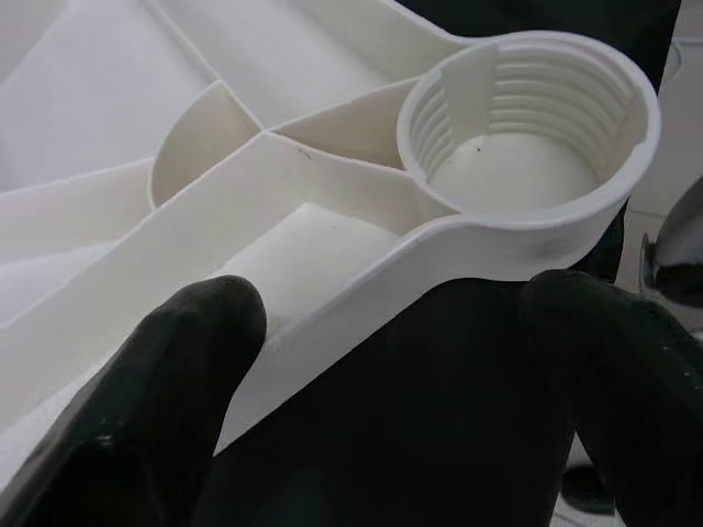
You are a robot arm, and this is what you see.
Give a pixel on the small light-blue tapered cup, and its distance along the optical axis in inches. Not in the image.
Point to an empty threaded corner socket. [526, 122]
Using depth, how far is pixel [618, 378] from pixel [359, 52]? Give it in inches. 5.3 inches.
